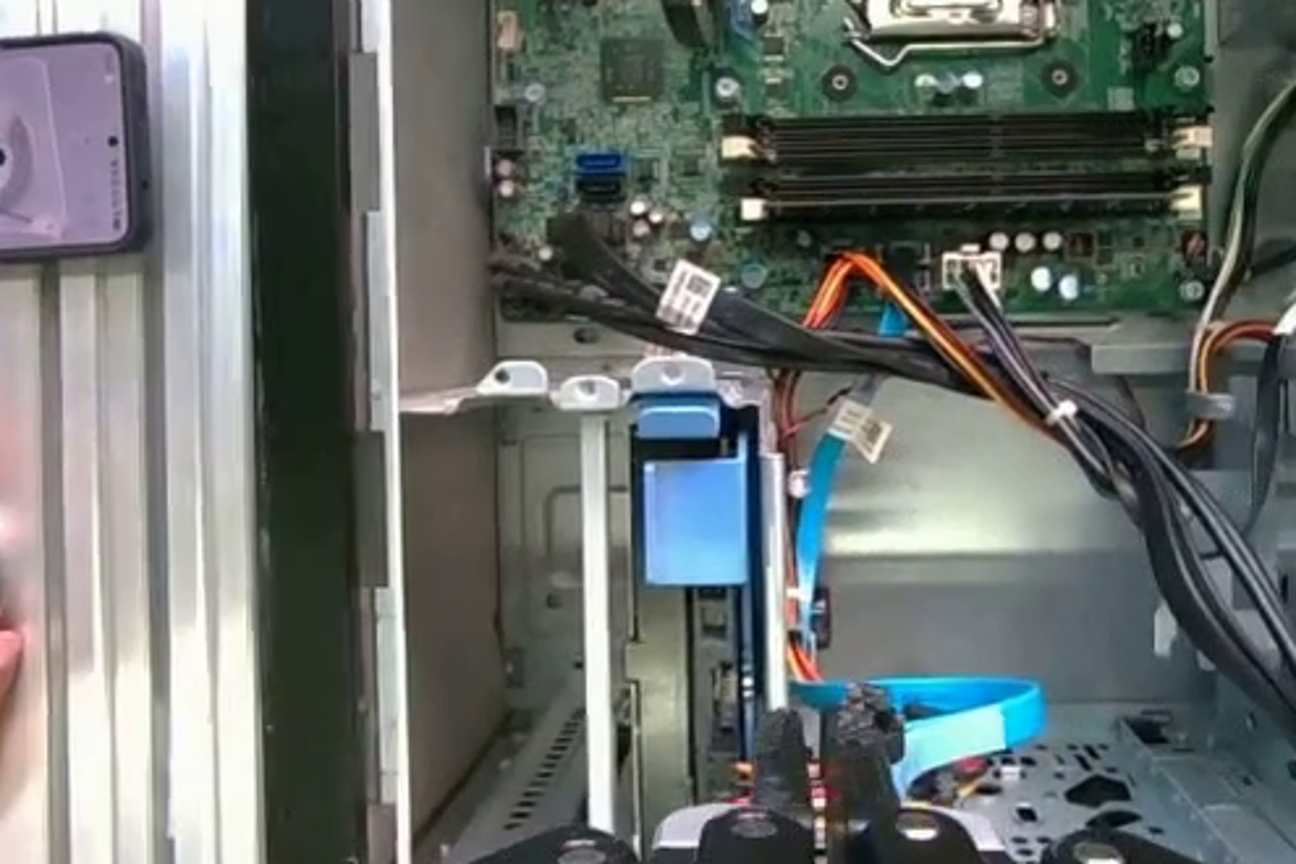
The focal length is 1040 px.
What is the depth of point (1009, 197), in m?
0.342
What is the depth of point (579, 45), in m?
0.357
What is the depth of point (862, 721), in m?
0.160
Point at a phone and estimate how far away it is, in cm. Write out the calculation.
Location: (30, 121)
Opposite edges: (28, 38), (33, 258)
Apparent span = sqrt((33 - 28)^2 + (258 - 38)^2) = 220 px
Actual span: about 7.9 cm
Depth = focal length * actual span / apparent span = 1040 * 7.9 / 220 = 37.3 cm
